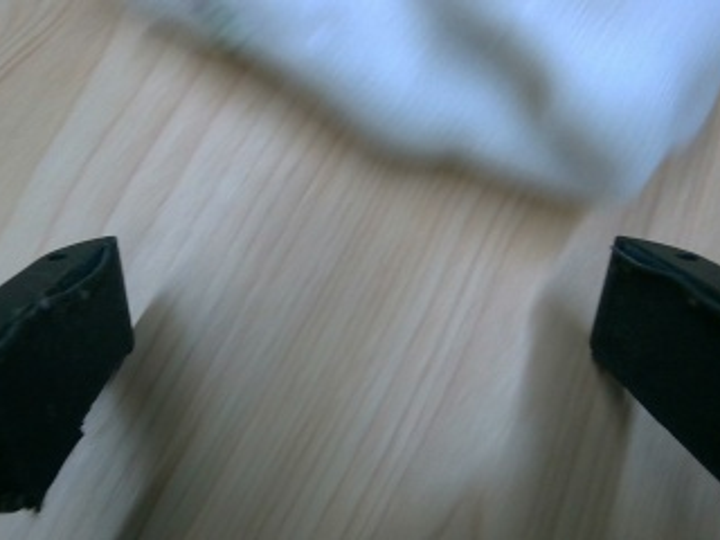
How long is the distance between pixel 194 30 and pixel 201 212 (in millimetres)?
54

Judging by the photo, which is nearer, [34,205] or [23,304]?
[23,304]

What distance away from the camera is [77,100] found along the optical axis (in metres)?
0.112

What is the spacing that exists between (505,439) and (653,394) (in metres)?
0.026

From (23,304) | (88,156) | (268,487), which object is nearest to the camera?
(23,304)

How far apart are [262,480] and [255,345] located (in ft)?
0.080

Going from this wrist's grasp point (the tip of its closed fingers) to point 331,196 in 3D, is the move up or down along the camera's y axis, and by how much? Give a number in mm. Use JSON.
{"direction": "up", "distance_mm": 23}

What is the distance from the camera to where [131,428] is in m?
0.086

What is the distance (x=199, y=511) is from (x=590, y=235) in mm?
96

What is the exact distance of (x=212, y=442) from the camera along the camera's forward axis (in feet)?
0.285

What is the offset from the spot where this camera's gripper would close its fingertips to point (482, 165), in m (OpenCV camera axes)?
(0.026, -0.030, 0.000)

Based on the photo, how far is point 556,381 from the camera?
9.6 cm

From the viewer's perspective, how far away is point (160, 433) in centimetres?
8.7

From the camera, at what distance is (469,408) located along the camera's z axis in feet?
0.305

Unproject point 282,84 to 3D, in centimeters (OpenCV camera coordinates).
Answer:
(-1.9, -4.5, 11.8)

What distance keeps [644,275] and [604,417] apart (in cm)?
3.2

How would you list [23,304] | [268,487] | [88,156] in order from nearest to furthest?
[23,304] < [268,487] < [88,156]

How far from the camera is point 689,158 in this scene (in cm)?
11.8

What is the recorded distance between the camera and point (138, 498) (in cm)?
8.2

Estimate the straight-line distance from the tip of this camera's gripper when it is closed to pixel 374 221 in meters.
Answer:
0.018

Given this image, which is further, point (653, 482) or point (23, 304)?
point (653, 482)

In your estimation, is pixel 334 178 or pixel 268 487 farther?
pixel 334 178

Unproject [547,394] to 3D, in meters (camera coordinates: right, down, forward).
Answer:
(0.035, 0.024, 0.095)

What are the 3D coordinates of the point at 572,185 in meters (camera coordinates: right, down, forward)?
(0.048, -0.019, 0.113)

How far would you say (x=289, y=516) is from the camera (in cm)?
8.4

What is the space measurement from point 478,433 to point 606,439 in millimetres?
24

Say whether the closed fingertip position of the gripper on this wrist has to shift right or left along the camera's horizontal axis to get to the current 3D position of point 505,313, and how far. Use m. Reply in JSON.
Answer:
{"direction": "right", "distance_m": 0.027}
